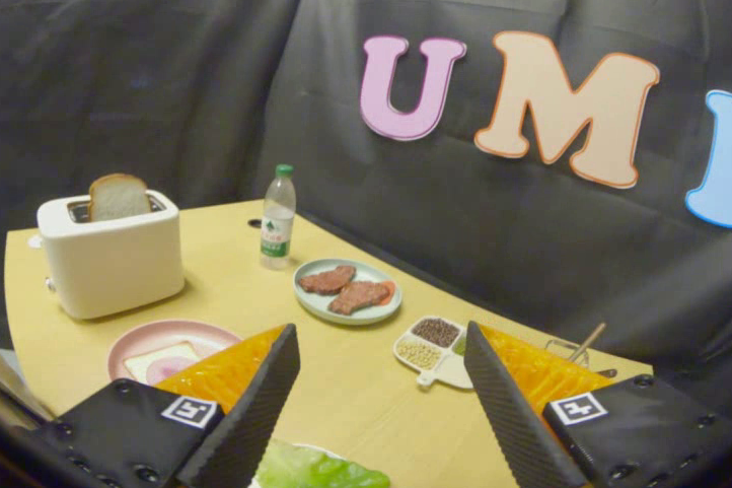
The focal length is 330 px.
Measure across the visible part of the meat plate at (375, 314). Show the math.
Physical size ≈ 20.6 cm
Opposite edges: (293, 288), (402, 295)
Size in pixels = √((402 - 293)² + (295 - 288)²) = 109 px
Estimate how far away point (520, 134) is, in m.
0.619
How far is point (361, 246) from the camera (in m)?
0.904
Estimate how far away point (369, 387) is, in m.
0.392
